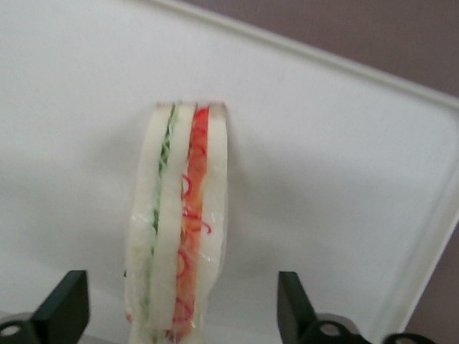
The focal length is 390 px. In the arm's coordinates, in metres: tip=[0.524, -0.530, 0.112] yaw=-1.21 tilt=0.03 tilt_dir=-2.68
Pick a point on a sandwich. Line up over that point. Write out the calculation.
Sandwich: pixel (177, 232)
Where the gripper would land: (191, 241)
Error right in the image: about -0.006 m
Error up in the image: about 0.006 m
Image right, in the arm's axes = (cos(yaw), sin(yaw)) = (cos(-1.21), sin(-1.21)) = (0.353, -0.936)
Image up, in the arm's axes = (-sin(yaw), cos(yaw)) = (0.936, 0.353)
Move = error right * image right + error up * image up = -0.006 * (0.353, -0.936) + 0.006 * (0.936, 0.353) = (0.003, 0.008) m
Goal = tip + move = (0.524, -0.530) + (0.003, 0.008) = (0.527, -0.522) m
Length of the move = sqrt(0.003^2 + 0.008^2) = 0.009 m
Already lined up (within 0.02 m)? 0.009 < 0.02, so yes
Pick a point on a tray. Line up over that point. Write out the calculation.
Tray: pixel (11, 113)
Where the gripper would land: (191, 241)
Error right in the image: about -0.119 m
Error up in the image: about 0.064 m
Image right, in the arm's axes = (cos(yaw), sin(yaw)) = (cos(-1.21), sin(-1.21)) = (0.353, -0.936)
Image up, in the arm's axes = (-sin(yaw), cos(yaw)) = (0.936, 0.353)
Move = error right * image right + error up * image up = -0.119 * (0.353, -0.936) + 0.064 * (0.936, 0.353) = (0.018, 0.134) m
Goal = tip + move = (0.524, -0.530) + (0.018, 0.134) = (0.542, -0.396) m
Length of the move = sqrt(0.018^2 + 0.134^2) = 0.135 m
Already lined up (within 0.02 m)? 0.135 >= 0.02, so no
